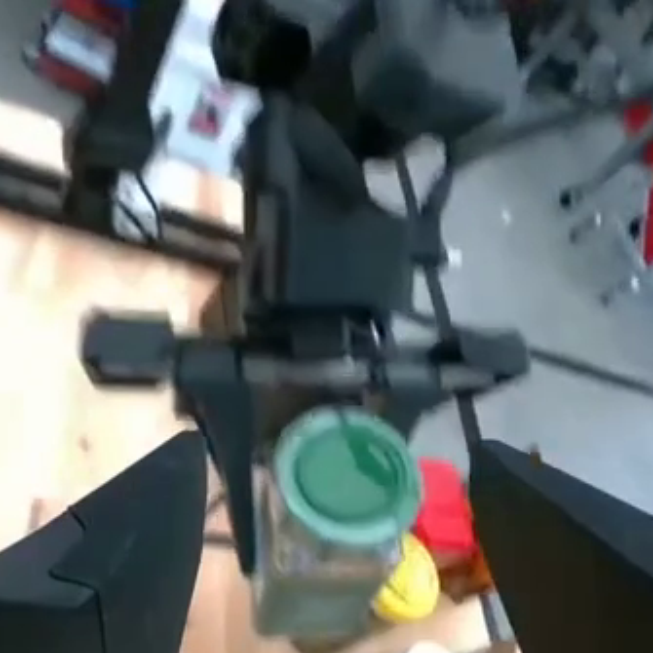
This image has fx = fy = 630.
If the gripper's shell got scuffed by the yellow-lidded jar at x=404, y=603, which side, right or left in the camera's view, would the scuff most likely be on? Right.
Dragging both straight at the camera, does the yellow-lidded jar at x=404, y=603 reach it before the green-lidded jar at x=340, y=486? No.
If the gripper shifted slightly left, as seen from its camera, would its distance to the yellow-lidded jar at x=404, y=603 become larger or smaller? Larger.
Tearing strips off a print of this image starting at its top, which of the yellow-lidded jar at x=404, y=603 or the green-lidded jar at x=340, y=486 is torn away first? The green-lidded jar.
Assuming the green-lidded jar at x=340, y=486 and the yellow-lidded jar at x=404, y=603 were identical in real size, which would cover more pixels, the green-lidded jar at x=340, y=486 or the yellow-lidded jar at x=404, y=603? The green-lidded jar.
